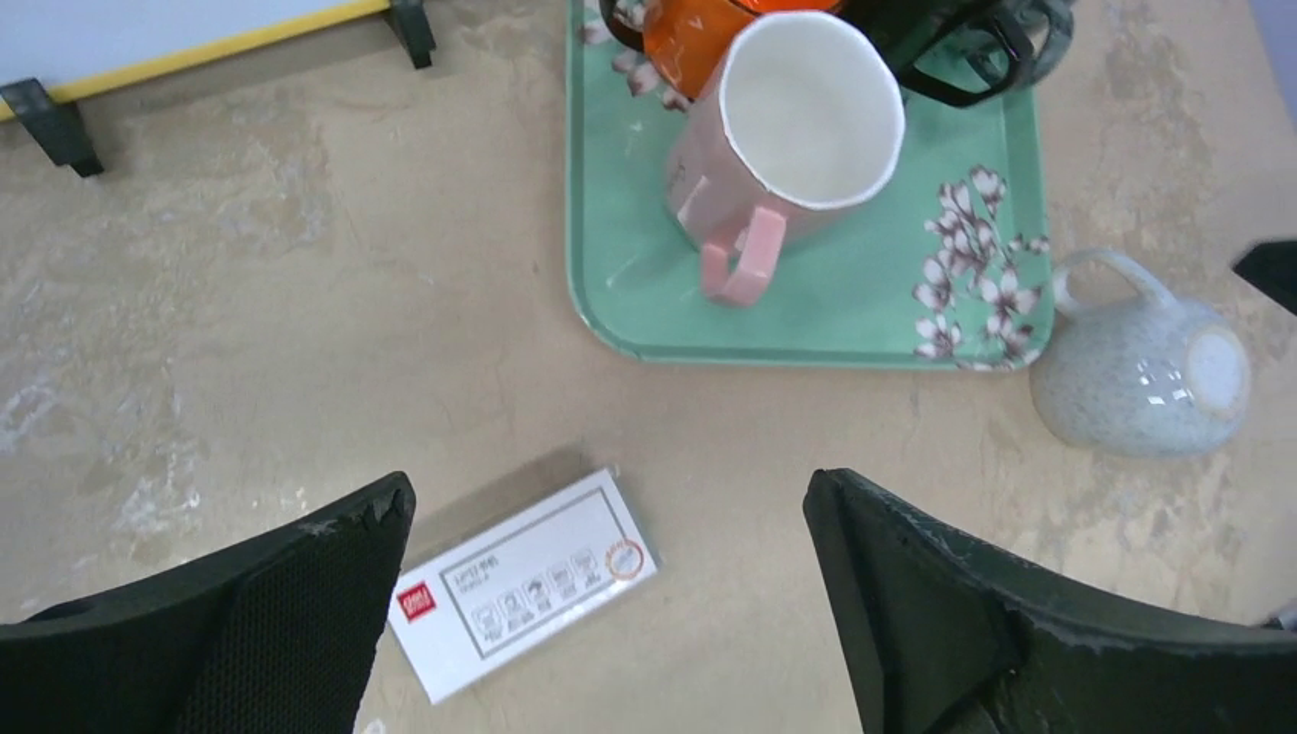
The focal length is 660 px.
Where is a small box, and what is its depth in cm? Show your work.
Location: (560, 558)
Endpoints: (404, 647), (634, 523)
Apparent size = sqrt((634 - 404)^2 + (647 - 523)^2) = 261 px
Physical size ≈ 10.9 cm
Depth = focal length * physical size / apparent size = 660 * 10.9 / 261 = 27.6 cm
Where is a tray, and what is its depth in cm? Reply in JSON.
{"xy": [912, 289], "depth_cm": 39.9}
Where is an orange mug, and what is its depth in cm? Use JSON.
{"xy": [669, 45], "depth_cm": 33.8}
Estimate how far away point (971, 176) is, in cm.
42.2
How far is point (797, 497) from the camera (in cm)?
36.5
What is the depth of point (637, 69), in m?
0.362
